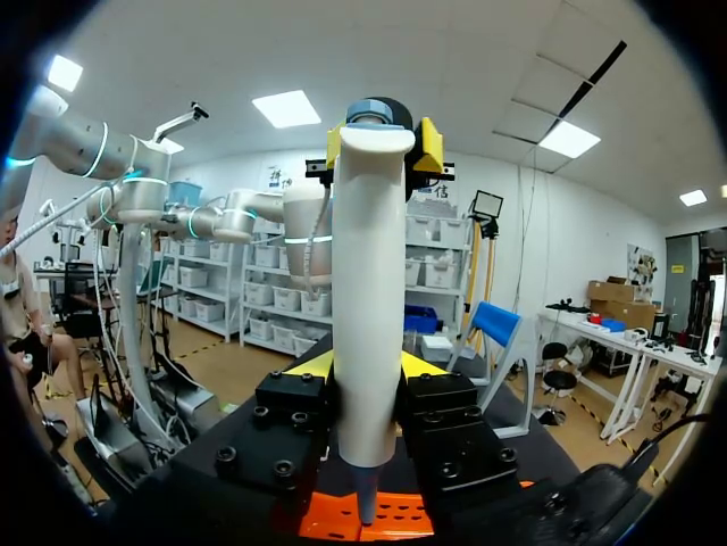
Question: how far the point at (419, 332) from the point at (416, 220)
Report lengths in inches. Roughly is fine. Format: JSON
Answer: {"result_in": 41}

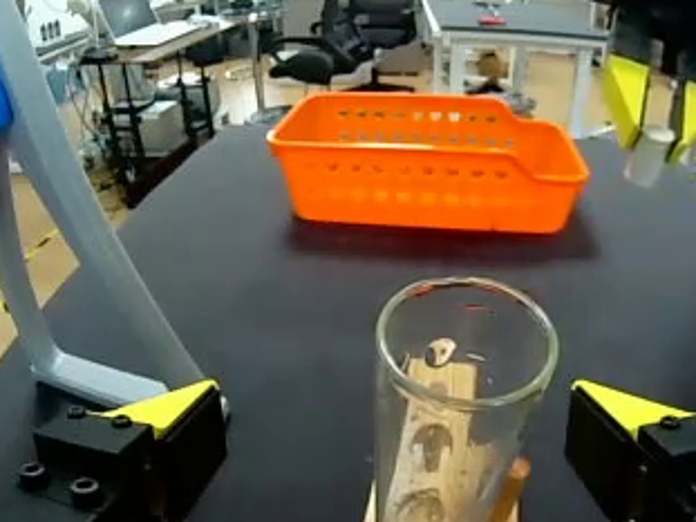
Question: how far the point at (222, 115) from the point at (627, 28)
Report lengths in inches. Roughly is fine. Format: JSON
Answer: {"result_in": 121}

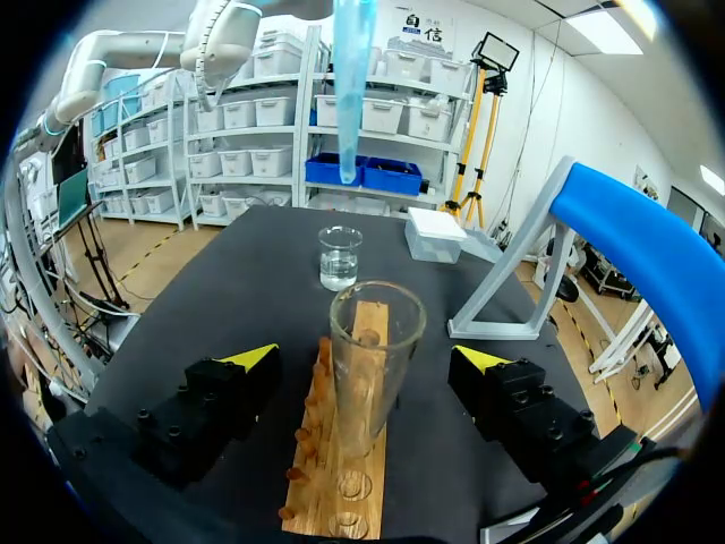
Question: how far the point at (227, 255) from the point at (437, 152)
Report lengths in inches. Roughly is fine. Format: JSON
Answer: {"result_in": 82}

